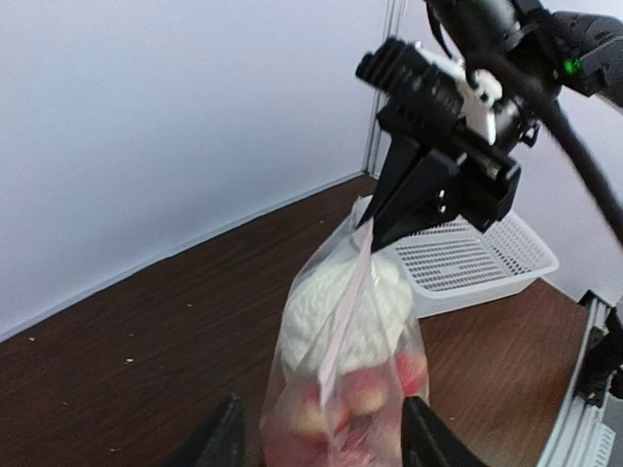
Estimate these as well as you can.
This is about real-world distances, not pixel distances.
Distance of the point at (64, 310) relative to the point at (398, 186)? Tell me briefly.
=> Looks like 0.593 m.
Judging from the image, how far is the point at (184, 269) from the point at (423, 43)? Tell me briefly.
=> Looks like 0.757 m.
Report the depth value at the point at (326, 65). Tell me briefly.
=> Close to 0.663 m.
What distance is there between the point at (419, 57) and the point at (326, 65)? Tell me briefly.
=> The distance is about 0.640 m.
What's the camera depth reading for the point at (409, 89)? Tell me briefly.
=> Roughly 0.116 m from the viewpoint.
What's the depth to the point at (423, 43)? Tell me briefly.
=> The camera is 0.683 m from the point at (423, 43).
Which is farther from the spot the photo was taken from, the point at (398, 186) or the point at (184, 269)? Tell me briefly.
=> It's the point at (184, 269).
